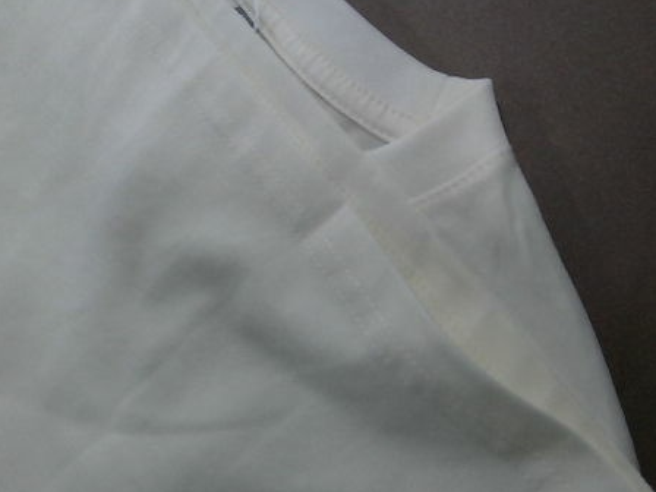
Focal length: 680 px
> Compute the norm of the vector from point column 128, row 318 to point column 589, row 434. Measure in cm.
15.3
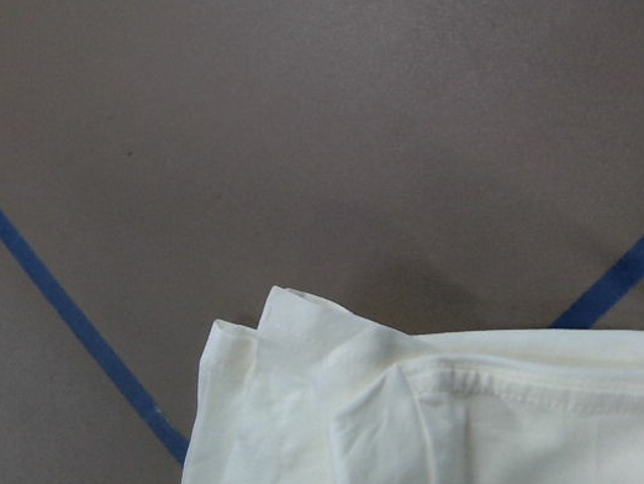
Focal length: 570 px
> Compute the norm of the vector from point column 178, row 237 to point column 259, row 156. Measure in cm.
5.2
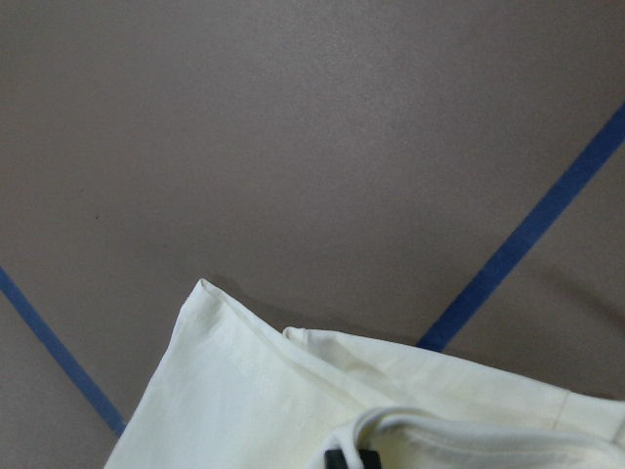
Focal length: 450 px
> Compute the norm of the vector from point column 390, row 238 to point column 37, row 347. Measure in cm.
21.9
